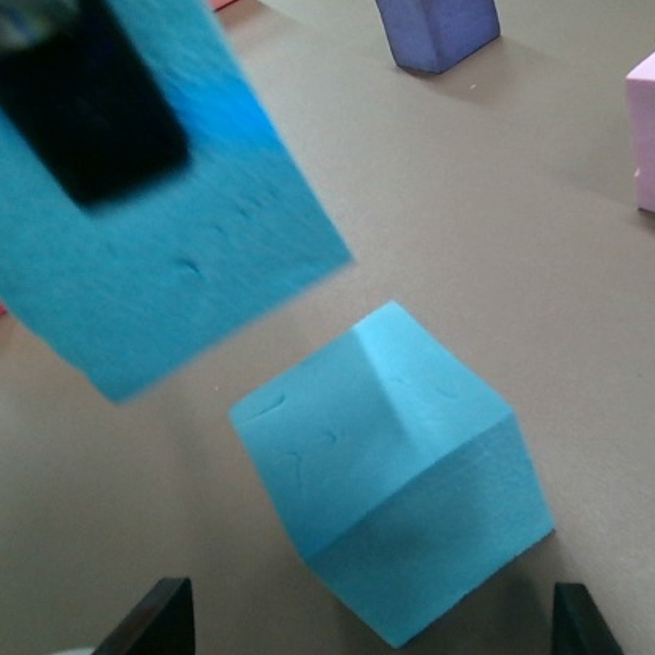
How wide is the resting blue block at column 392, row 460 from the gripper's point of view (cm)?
6 centimetres
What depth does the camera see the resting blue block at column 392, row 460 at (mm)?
147 millimetres
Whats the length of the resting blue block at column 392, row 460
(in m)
0.08 metres
